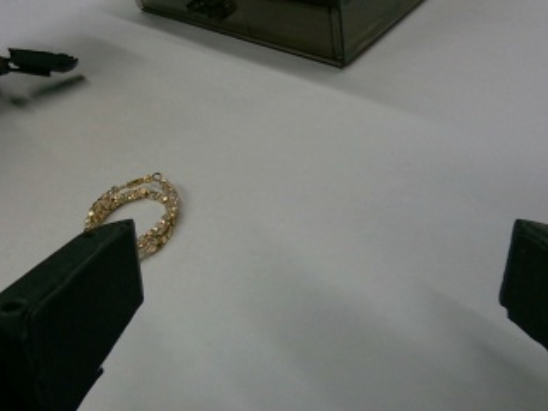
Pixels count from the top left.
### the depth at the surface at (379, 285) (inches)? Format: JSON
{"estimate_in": 5.0}

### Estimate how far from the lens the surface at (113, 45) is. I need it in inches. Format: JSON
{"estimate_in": 12.2}

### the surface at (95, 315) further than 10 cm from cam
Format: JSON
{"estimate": false}

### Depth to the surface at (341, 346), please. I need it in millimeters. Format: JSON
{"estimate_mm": 117}

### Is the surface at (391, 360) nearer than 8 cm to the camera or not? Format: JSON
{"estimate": false}

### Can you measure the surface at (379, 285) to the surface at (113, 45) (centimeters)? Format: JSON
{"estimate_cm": 29.5}

